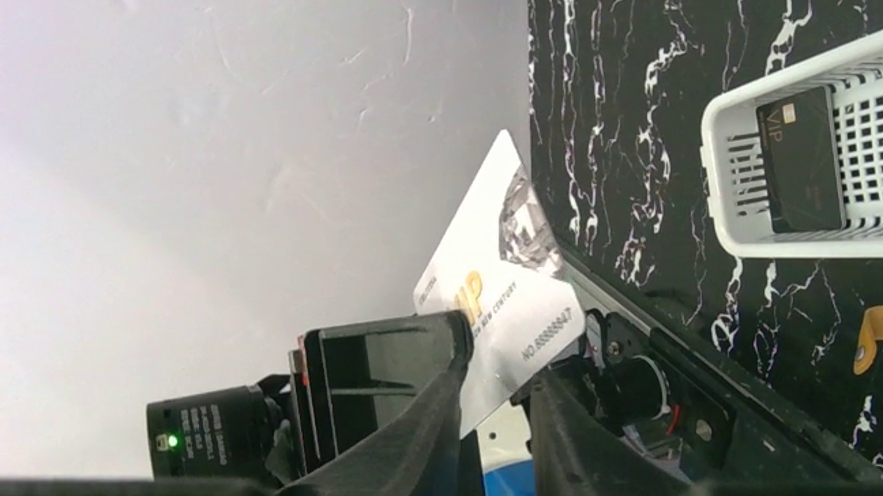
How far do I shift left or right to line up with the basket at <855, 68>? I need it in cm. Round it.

19 cm right, roughly.

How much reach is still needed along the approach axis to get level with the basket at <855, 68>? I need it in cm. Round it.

Approximately 21 cm.

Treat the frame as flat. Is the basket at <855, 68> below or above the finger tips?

The basket at <855, 68> appears above the finger tips in the frame.

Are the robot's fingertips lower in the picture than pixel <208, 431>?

No.

